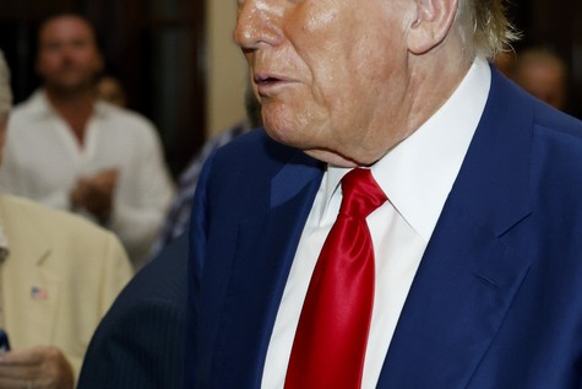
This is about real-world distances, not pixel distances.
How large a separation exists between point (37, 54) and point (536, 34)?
4.30 m

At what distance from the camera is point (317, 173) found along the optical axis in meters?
1.89

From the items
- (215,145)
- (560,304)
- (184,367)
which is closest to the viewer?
(560,304)

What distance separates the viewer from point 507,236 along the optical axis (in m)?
1.59

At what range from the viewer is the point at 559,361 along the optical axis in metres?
1.52

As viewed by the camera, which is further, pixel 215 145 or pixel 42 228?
pixel 215 145

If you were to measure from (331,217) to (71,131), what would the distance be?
4302mm

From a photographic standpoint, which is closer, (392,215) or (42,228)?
(392,215)

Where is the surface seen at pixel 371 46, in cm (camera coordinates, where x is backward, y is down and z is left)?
(-165, -18, -10)

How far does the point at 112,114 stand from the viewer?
240 inches

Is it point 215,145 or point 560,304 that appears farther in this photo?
point 215,145

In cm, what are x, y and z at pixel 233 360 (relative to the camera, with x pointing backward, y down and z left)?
(-177, 21, 7)

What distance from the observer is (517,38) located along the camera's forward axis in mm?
1902

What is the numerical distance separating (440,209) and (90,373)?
565 mm

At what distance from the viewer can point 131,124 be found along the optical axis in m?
6.10

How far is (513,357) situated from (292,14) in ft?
1.57

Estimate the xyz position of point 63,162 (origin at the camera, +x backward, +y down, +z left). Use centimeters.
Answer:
(-587, -14, 96)

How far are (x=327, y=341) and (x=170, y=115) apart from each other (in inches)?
256

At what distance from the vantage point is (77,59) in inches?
241

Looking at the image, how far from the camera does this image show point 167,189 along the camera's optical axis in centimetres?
615

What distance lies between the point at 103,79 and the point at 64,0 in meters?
0.85

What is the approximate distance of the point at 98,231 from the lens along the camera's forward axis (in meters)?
2.92

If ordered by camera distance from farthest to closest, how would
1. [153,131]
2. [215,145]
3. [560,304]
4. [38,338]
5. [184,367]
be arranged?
[153,131], [215,145], [38,338], [184,367], [560,304]
